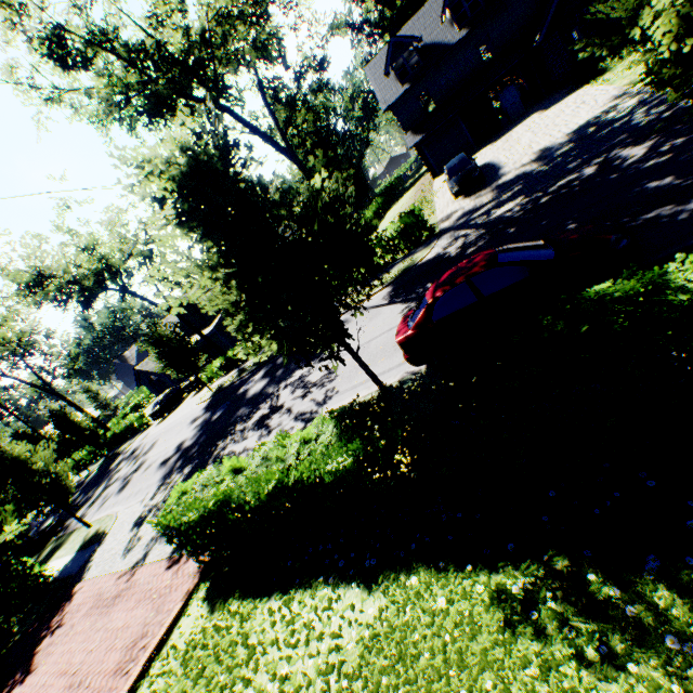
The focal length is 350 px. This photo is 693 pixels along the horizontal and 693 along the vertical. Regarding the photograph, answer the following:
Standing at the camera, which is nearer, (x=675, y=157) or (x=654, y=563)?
(x=654, y=563)

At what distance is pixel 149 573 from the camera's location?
9.82 m

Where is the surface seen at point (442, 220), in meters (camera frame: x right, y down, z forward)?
(5.54, -7.29, 20.03)

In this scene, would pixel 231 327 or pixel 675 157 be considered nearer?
pixel 231 327

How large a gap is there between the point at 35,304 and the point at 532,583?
103ft

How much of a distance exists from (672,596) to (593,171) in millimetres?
13036

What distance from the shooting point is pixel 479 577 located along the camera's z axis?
3.95 metres

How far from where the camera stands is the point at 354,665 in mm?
4016

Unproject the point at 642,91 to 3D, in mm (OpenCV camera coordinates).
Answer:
(12587, -10838, 14727)

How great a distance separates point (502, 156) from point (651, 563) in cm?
2339

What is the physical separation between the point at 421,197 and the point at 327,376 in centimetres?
2101

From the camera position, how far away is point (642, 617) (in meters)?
2.88

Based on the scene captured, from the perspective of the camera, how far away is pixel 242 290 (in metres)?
6.00

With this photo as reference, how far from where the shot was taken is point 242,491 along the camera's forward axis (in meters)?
6.36

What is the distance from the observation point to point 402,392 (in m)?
5.12

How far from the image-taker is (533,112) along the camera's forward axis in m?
23.9

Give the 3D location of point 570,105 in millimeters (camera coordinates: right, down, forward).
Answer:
(12594, -13569, 19516)

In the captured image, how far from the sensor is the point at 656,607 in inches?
113

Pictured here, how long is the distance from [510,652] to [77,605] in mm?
13997

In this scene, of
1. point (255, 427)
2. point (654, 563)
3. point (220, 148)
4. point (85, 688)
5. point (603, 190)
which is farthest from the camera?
point (255, 427)

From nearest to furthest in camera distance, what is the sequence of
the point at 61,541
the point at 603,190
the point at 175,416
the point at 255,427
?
the point at 603,190, the point at 255,427, the point at 61,541, the point at 175,416

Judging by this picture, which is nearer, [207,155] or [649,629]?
[649,629]

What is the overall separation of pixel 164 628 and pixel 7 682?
7175 millimetres
